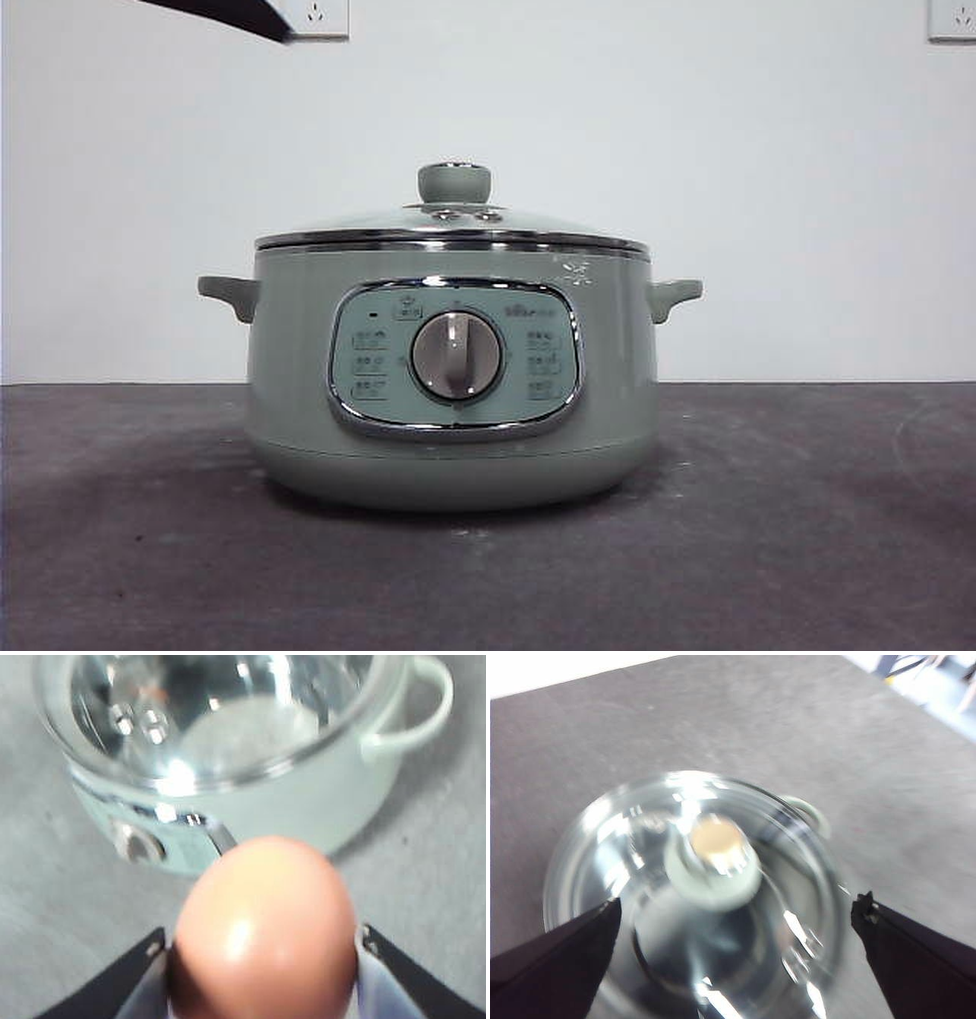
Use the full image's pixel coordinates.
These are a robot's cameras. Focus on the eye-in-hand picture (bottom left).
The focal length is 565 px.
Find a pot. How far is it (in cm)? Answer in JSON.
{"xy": [279, 803], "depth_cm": 32.7}
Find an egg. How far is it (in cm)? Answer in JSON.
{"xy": [261, 958], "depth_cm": 10.9}
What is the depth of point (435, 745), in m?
0.46
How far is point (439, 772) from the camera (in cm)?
45.0
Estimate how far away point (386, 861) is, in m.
0.42
